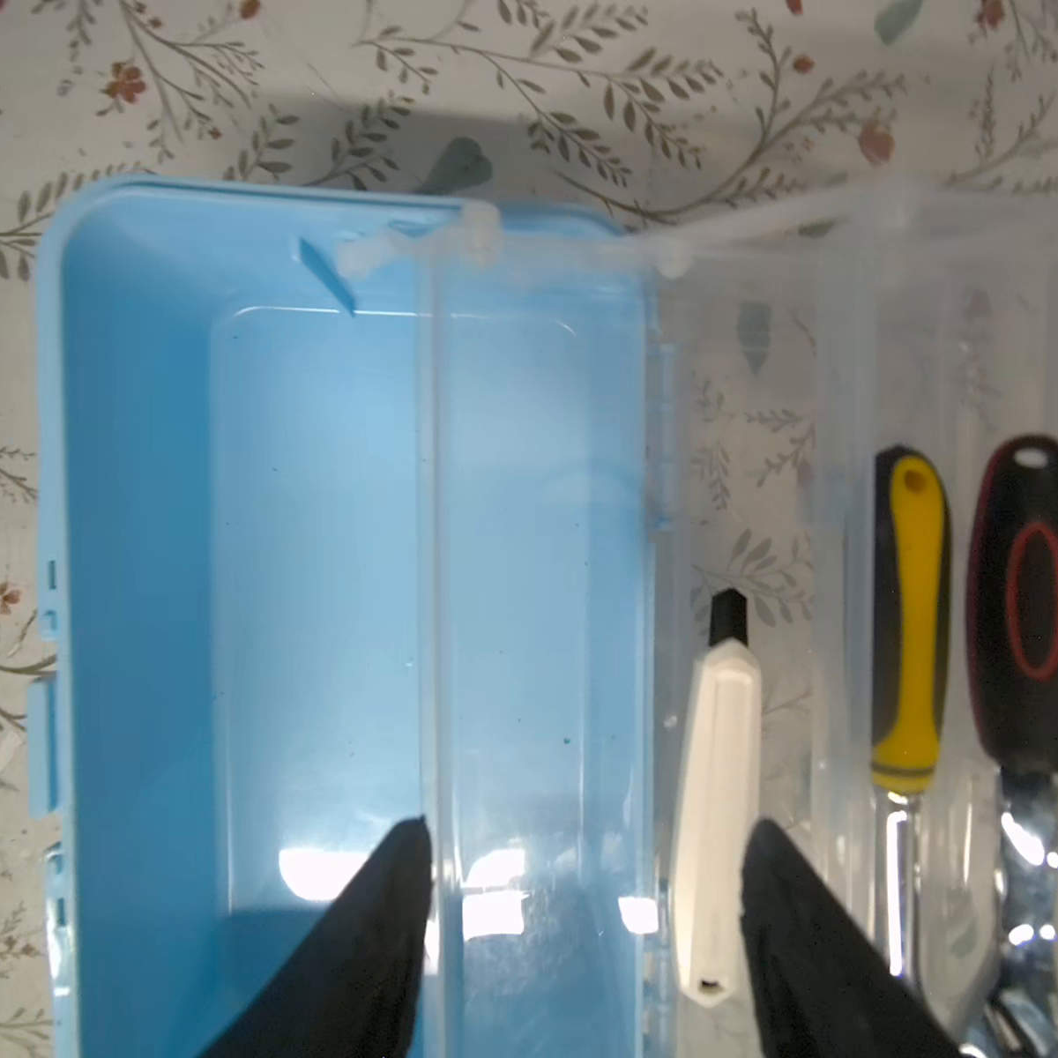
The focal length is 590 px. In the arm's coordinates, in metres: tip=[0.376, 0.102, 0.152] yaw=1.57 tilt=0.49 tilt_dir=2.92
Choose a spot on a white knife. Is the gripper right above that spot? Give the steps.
White knife: at (718, 805)
Spot straight below the gripper: (541, 656)
Offset right in the image ≈ 0.043 m
Offset up in the image ≈ -0.021 m
Image right, in the arm's axes = (cos(yaw), sin(yaw)) = (cos(1.57), sin(1.57)) = (0.001, 1.000)
Image up, in the arm's axes = (-sin(yaw), cos(yaw)) = (-1.000, 0.001)
Move = offset right · image right + offset up · image up = 0.043 · (0.001, 1.000) + (-0.021) · (-1.000, 0.001) = (0.021, 0.043) m
Target = tip + move = (0.376, 0.102) + (0.021, 0.043) = (0.397, 0.145) m
Distance to move = √(0.021² + 0.043²) = 0.048 m
Lined up (within 0.02 m)? 0.048 ≥ 0.02, so no
